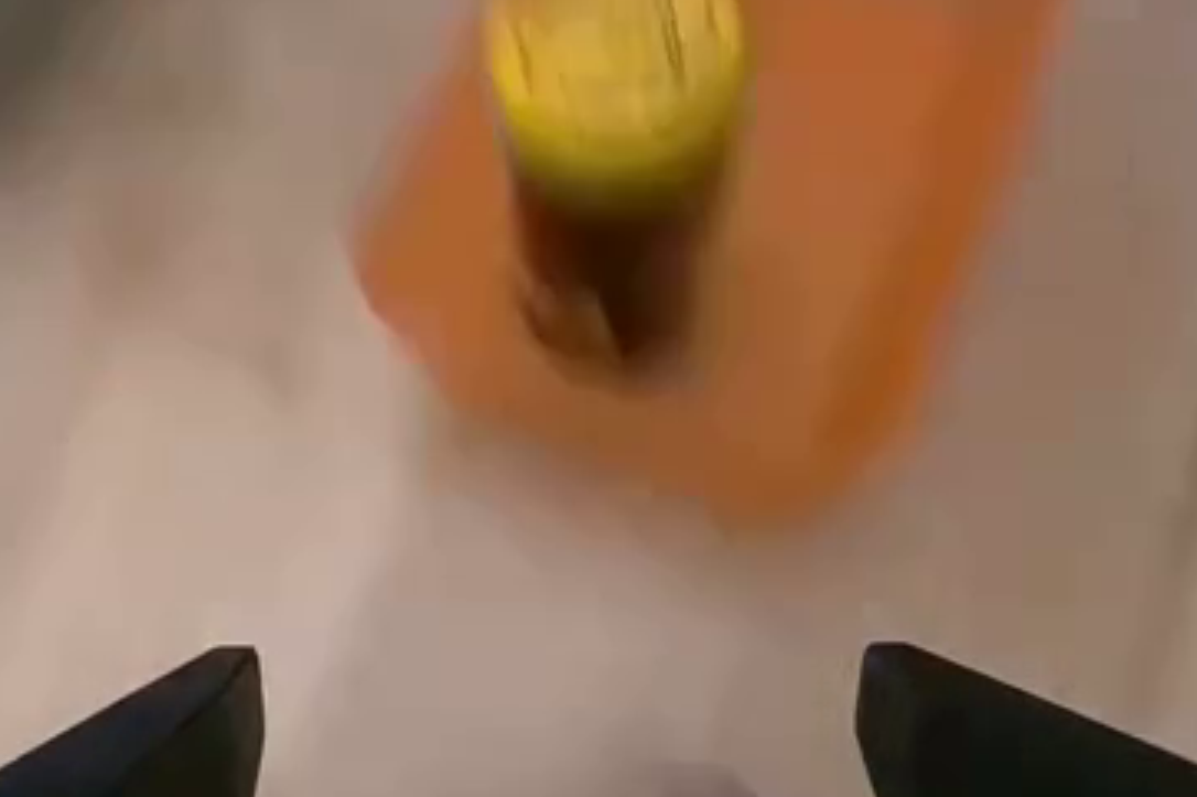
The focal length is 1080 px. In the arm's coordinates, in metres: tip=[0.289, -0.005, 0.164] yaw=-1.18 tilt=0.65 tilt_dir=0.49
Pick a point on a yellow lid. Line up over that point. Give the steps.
Yellow lid: pixel (613, 24)
Spot straight below the gripper: (541, 794)
Gap right in the picture: about 0.016 m
Gap up in the picture: about 0.131 m
Picture right, in the arm's axes = (cos(yaw), sin(yaw)) = (cos(-1.18), sin(-1.18)) = (0.381, -0.925)
Picture up, in the arm's axes = (-sin(yaw), cos(yaw)) = (0.925, 0.381)
Move = gap right * picture right + gap up * picture up = 0.016 * (0.381, -0.925) + 0.131 * (0.925, 0.381) = (0.127, 0.035) m
Target = tip + move = (0.289, -0.005) + (0.127, 0.035) = (0.416, 0.030) m
Length of the move = sqrt(0.127^2 + 0.035^2) = 0.132 m
Lined up already (within 0.02 m)? 0.132 >= 0.02, so no
